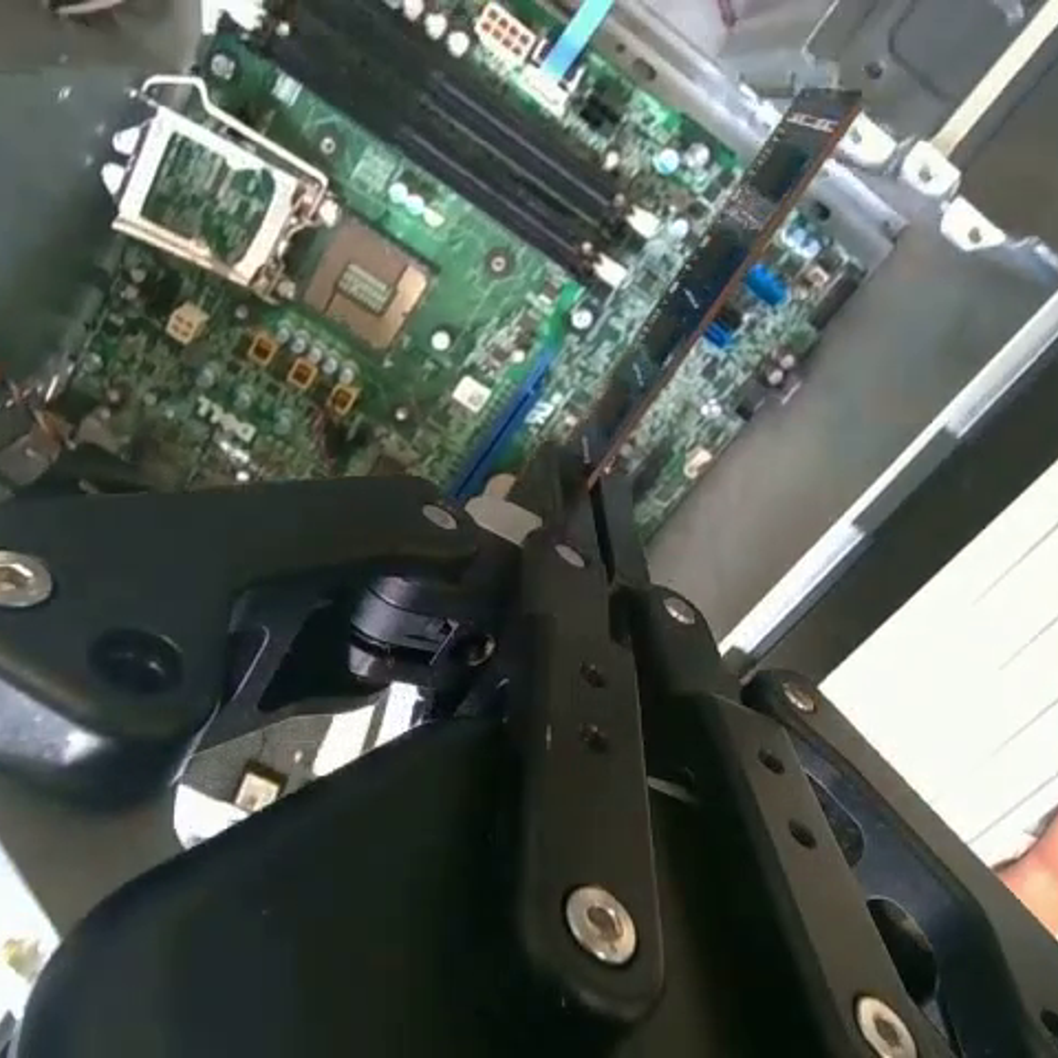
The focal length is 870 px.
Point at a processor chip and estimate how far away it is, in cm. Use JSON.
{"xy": [371, 285], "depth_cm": 34.4}
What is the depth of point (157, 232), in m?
0.320
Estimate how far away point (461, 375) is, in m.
0.362
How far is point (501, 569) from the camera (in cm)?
12.0
